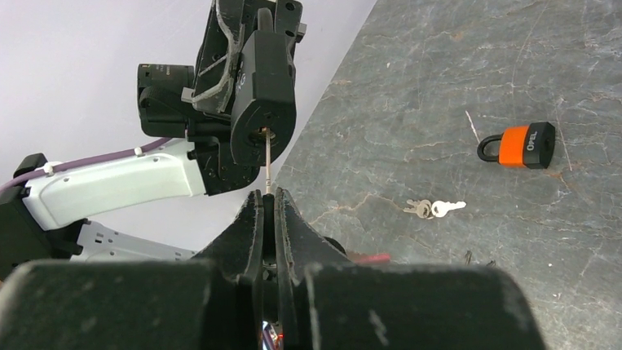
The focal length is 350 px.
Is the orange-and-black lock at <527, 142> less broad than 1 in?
No
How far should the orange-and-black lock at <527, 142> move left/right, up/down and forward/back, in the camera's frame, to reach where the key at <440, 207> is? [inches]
2.0 in left / 3.0 in down / 3.0 in forward
